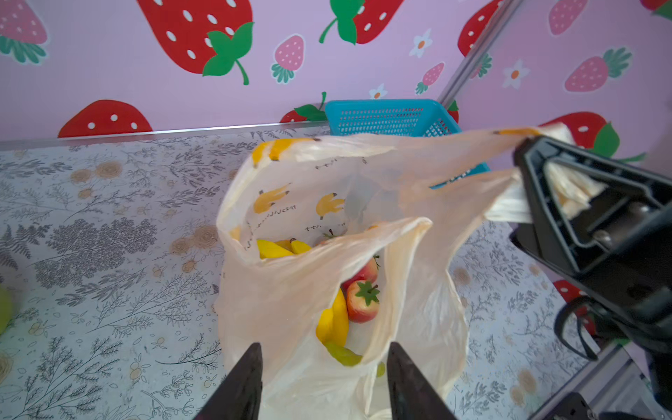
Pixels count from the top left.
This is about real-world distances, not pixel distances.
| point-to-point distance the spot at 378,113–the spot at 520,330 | 55 centimetres. |
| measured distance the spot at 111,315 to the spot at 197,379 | 15 centimetres. |
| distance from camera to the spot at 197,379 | 33 centimetres. |
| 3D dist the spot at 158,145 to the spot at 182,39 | 20 centimetres. |
